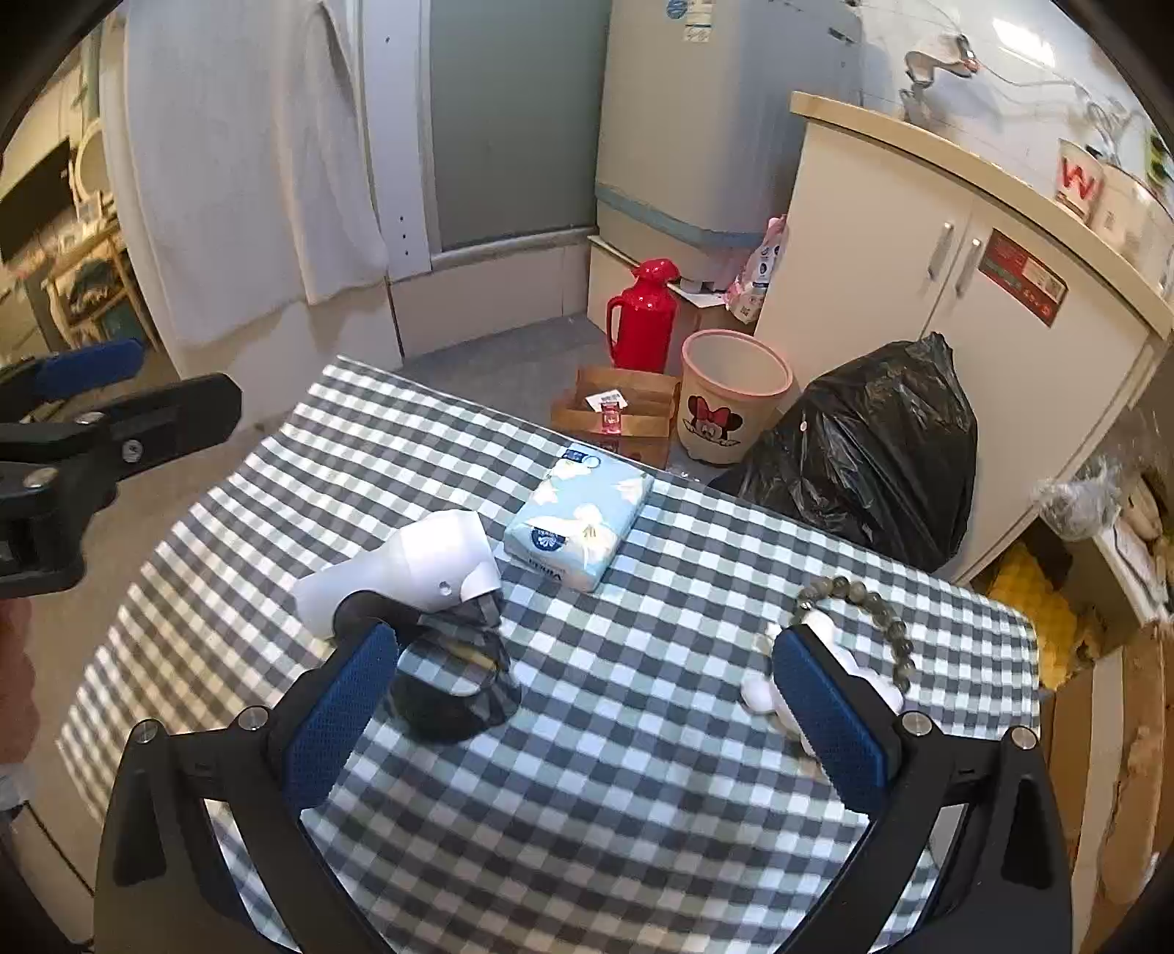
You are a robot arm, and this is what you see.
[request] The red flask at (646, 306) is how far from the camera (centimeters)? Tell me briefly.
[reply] I'd estimate 87.7 cm.
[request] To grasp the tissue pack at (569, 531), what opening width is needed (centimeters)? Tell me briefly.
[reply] I'd put it at 5.2 cm.
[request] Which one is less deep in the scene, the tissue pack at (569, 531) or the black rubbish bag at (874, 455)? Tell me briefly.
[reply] It looks like the tissue pack is nearer.
